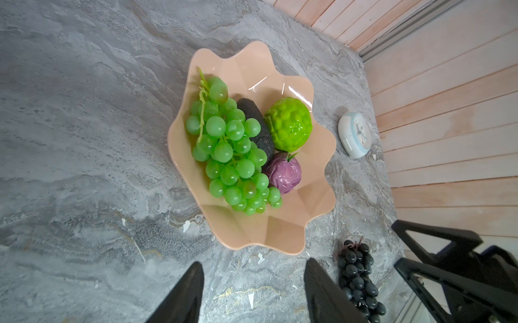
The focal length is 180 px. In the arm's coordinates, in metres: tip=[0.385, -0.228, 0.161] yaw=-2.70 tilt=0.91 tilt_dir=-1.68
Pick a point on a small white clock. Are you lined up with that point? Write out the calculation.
Small white clock: pixel (355, 133)
Where the gripper would land if it went straight down: (185, 241)
Error right in the picture ≈ 0.336 m
Error up in the picture ≈ 0.193 m
Picture right, in the arm's axes = (cos(yaw), sin(yaw)) = (cos(-2.70), sin(-2.70)) = (-0.904, -0.427)
Picture up, in the arm's axes = (-sin(yaw), cos(yaw)) = (0.427, -0.904)
Move = error right × picture right + error up × picture up = 0.336 × (-0.904, -0.427) + 0.193 × (0.427, -0.904) = (-0.221, -0.318) m
Goal = tip + move = (0.385, -0.228) + (-0.221, -0.318) = (0.164, -0.546) m
Length of the move = √((-0.221)² + (-0.318)²) = 0.387 m
Lined up (within 0.02 m)? 0.387 ≥ 0.02, so no
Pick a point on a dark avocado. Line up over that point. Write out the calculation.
Dark avocado: pixel (263, 140)
Where the gripper would land if it went straight down: (185, 241)
Error right in the picture ≈ 0.061 m
Error up in the picture ≈ 0.106 m
Picture right, in the arm's axes = (cos(yaw), sin(yaw)) = (cos(-2.70), sin(-2.70)) = (-0.904, -0.427)
Picture up, in the arm's axes = (-sin(yaw), cos(yaw)) = (0.427, -0.904)
Move = error right × picture right + error up × picture up = 0.061 × (-0.904, -0.427) + 0.106 × (0.427, -0.904) = (-0.010, -0.122) m
Goal = tip + move = (0.385, -0.228) + (-0.010, -0.122) = (0.375, -0.350) m
Length of the move = √((-0.010)² + (-0.122)²) = 0.122 m
Lined up before the move (within 0.02 m)? 0.122 ≥ 0.02, so no
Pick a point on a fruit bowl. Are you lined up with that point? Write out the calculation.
Fruit bowl: pixel (274, 229)
Where the gripper would land if it went straight down: (185, 241)
Error right in the picture ≈ 0.097 m
Error up in the picture ≈ 0.011 m
Picture right, in the arm's axes = (cos(yaw), sin(yaw)) = (cos(-2.70), sin(-2.70)) = (-0.904, -0.427)
Picture up, in the arm's axes = (-sin(yaw), cos(yaw)) = (0.427, -0.904)
Move = error right × picture right + error up × picture up = 0.097 × (-0.904, -0.427) + 0.011 × (0.427, -0.904) = (-0.083, -0.051) m
Goal = tip + move = (0.385, -0.228) + (-0.083, -0.051) = (0.302, -0.279) m
Length of the move = √((-0.083)² + (-0.051)²) = 0.097 m
Lined up (within 0.02 m)? 0.097 ≥ 0.02, so no
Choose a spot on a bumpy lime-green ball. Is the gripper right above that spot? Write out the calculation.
Bumpy lime-green ball: pixel (286, 118)
Where the gripper would land if it went straight down: (185, 241)
Error right in the picture ≈ 0.085 m
Error up in the picture ≈ 0.133 m
Picture right, in the arm's axes = (cos(yaw), sin(yaw)) = (cos(-2.70), sin(-2.70)) = (-0.904, -0.427)
Picture up, in the arm's axes = (-sin(yaw), cos(yaw)) = (0.427, -0.904)
Move = error right × picture right + error up × picture up = 0.085 × (-0.904, -0.427) + 0.133 × (0.427, -0.904) = (-0.020, -0.157) m
Goal = tip + move = (0.385, -0.228) + (-0.020, -0.157) = (0.365, -0.385) m
Length of the move = √((-0.020)² + (-0.157)²) = 0.158 m
Lined up (within 0.02 m)? 0.158 ≥ 0.02, so no
